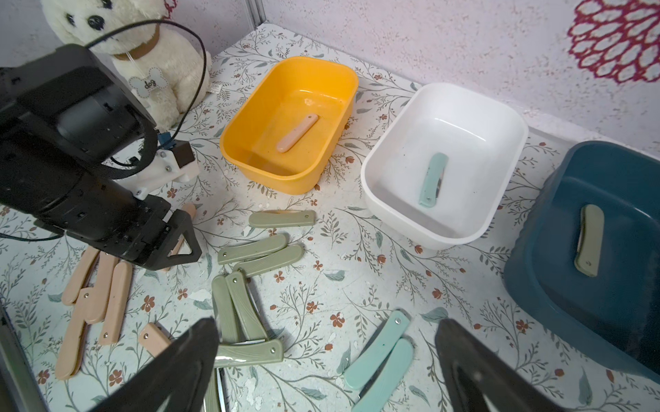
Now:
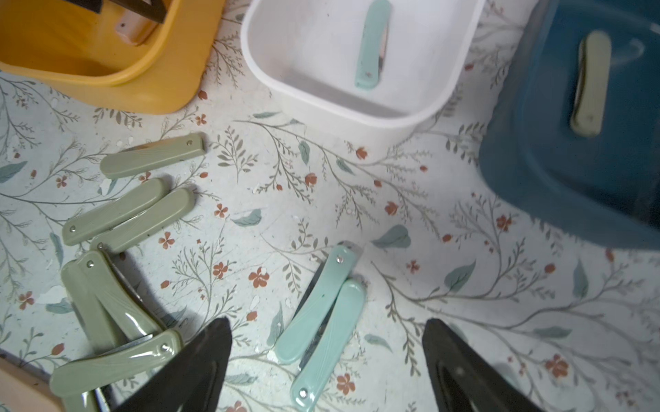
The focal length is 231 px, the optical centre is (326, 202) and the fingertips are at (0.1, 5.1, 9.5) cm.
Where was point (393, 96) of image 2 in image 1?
[444, 216]
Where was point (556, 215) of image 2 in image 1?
[559, 330]
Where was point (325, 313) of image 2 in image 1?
[382, 359]
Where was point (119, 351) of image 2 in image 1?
[243, 345]
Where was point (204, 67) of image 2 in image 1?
[322, 171]
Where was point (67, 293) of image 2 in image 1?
[211, 296]
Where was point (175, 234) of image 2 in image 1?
[285, 274]
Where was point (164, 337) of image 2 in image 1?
[273, 343]
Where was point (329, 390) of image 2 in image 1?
out of view
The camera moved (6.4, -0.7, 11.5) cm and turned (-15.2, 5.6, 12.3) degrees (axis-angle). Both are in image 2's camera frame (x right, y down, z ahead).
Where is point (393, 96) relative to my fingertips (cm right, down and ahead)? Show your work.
Same point in image 1: (444, 216)
Lens distortion: small, but non-square pixels can throw off triangulation
Estimated depth ≈ 23.1 cm
Right of the camera ≈ 6.6 cm
Down from the camera ≈ -9.8 cm
From the fingertips = (right, down, depth) − fingertips = (6.6, -9.8, 23.1) − (0.1, 5.1, 9.5) = (6.5, -14.9, 13.6) cm
Between the fingers? no
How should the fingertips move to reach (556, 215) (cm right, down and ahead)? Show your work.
Same point in image 1: (559, 330)
Lens distortion: small
With the camera's turn undone = (559, 330) rotated by (15.2, -5.6, -12.3) degrees = (515, 211)
Parallax in x = 515 − 556 = -41 px
Pixels from centre = 515 − 326 = 189 px
Depth = (focal length × move right − pixels from centre × move ahead) / parallax = (231 × 6.4 − 189 × 11.5) / (-41) = (1478.4 − 2173.5) / (-41) = -695.1 / (-41) = 17.0 cm
Right of the camera = (x − centre x) × depth / focal length = (556 − 326) × 17.0 / 231 = 16.9 cm
Down from the camera = (y − centre y) × depth / focal length = (215 − 202) × 17.0 / 231 = 1.0 cm
From the fingertips = (right, down, depth) − fingertips = (16.9, 1.0, 17.0) − (0.1, 5.1, 9.5) = (16.8, -4.1, 7.5) cm
Between the fingers? no
